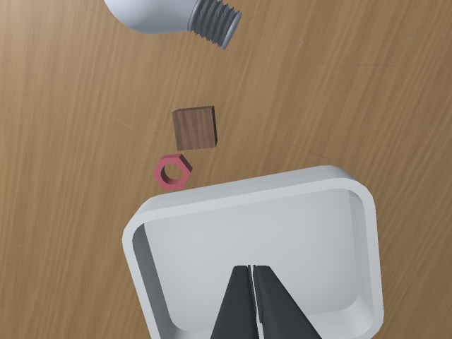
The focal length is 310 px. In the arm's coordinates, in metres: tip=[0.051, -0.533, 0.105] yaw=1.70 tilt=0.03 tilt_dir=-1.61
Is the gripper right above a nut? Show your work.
Nut: at (169, 181)
Where the gripper would land: (242, 166)
Offset right in the image ~ -0.058 m
Offset up in the image ~ -0.011 m
Image right, in the arm's axes = (cos(yaw), sin(yaw)) = (cos(1.70), sin(1.70)) = (-0.129, 0.992)
Image up, in the arm's axes = (-sin(yaw), cos(yaw)) = (-0.992, -0.129)
Move = offset right * image right + offset up * image up = -0.058 * (-0.129, 0.992) + (-0.011) * (-0.992, -0.129) = (0.018, -0.056) m
Target = tip + move = (0.051, -0.533) + (0.018, -0.056) = (0.069, -0.589) m
Length of the move = sqrt(0.018**2 + (-0.056)**2) = 0.059 m
Lined up (within 0.02 m)? 0.059 >= 0.02, so no
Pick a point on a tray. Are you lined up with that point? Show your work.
Tray: at (272, 233)
Where the gripper would land: (242, 166)
Offset right in the image ~ 0.026 m
Offset up in the image ~ -0.057 m
Image right, in the arm's axes = (cos(yaw), sin(yaw)) = (cos(1.70), sin(1.70)) = (-0.129, 0.992)
Image up, in the arm's axes = (-sin(yaw), cos(yaw)) = (-0.992, -0.129)
Move = offset right * image right + offset up * image up = 0.026 * (-0.129, 0.992) + (-0.057) * (-0.992, -0.129) = (0.053, 0.033) m
Target = tip + move = (0.051, -0.533) + (0.053, 0.033) = (0.104, -0.500) m
Length of the move = sqrt(0.053**2 + 0.033**2) = 0.062 m
Lined up (within 0.02 m)? 0.062 >= 0.02, so no
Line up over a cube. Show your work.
Cube: at (195, 128)
Where the gripper would land: (242, 166)
Offset right in the image ~ -0.034 m
Offset up in the image ~ 0.035 m
Image right, in the arm's axes = (cos(yaw), sin(yaw)) = (cos(1.70), sin(1.70)) = (-0.129, 0.992)
Image up, in the arm's axes = (-sin(yaw), cos(yaw)) = (-0.992, -0.129)
Move = offset right * image right + offset up * image up = -0.034 * (-0.129, 0.992) + 0.035 * (-0.992, -0.129) = (-0.030, -0.038) m
Target = tip + move = (0.051, -0.533) + (-0.030, -0.038) = (0.021, -0.571) m
Length of the move = sqrt((-0.030)**2 + (-0.038)**2) = 0.048 m
Lined up before the move (within 0.02 m)? 0.048 >= 0.02, so no
